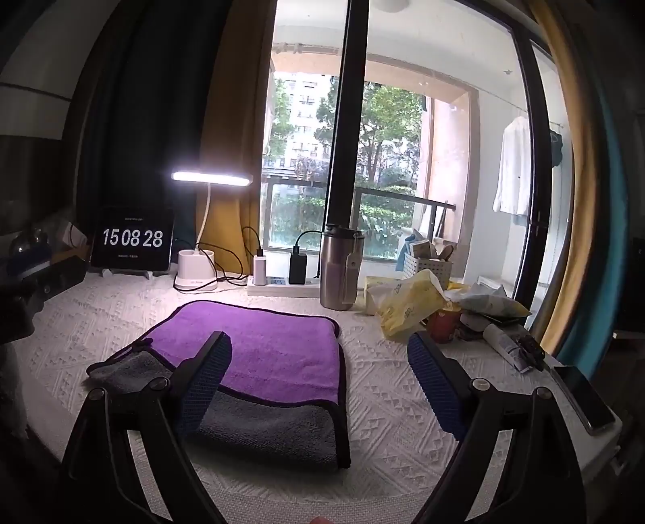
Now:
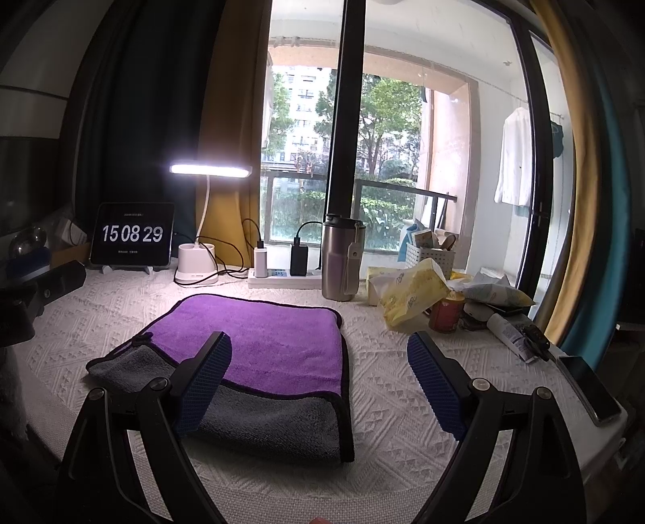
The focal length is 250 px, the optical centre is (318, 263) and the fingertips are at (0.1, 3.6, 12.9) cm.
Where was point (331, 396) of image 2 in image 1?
[328, 404]
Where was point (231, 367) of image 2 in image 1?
[231, 373]
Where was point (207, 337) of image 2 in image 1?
[207, 338]
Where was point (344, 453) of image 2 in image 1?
[341, 460]
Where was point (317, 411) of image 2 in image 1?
[315, 418]
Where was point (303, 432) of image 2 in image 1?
[302, 438]
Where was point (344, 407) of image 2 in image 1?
[341, 415]
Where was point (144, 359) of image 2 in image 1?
[145, 364]
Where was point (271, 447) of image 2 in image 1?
[270, 453]
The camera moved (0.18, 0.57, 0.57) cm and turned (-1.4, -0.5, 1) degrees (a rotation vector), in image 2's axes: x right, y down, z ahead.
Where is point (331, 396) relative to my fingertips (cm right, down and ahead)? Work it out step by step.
Match in image 1: (328, 404)
Lens distortion: too large to triangulate
Depth ~ 20.7 cm
Right of the camera ~ 1.2 cm
Down from the camera ~ 12.2 cm
From the fingertips = (right, down, depth) - fingertips = (1.2, 12.2, 20.7) - (0.1, 3.6, 12.9) = (1.1, 8.6, 7.8) cm
Between the fingers? no
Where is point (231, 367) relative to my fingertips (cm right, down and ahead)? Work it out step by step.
Match in image 1: (231, 373)
Lens distortion: too large to triangulate
Depth ~ 25.9 cm
Right of the camera ~ -10.1 cm
Down from the camera ~ 12.1 cm
From the fingertips = (right, down, depth) - fingertips = (-10.1, 12.1, 25.9) - (0.1, 3.6, 12.9) = (-10.2, 8.5, 13.0) cm
Between the fingers? no
